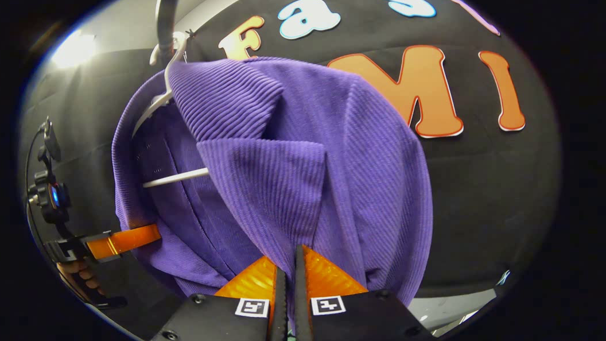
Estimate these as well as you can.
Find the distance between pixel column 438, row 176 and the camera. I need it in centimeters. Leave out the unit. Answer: 47.5
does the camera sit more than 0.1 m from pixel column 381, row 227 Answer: Yes
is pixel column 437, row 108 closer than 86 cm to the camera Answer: Yes
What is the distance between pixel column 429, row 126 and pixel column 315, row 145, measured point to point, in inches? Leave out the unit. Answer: 19.1
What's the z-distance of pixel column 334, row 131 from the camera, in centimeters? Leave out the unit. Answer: 13.8
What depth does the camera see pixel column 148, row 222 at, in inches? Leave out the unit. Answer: 6.3
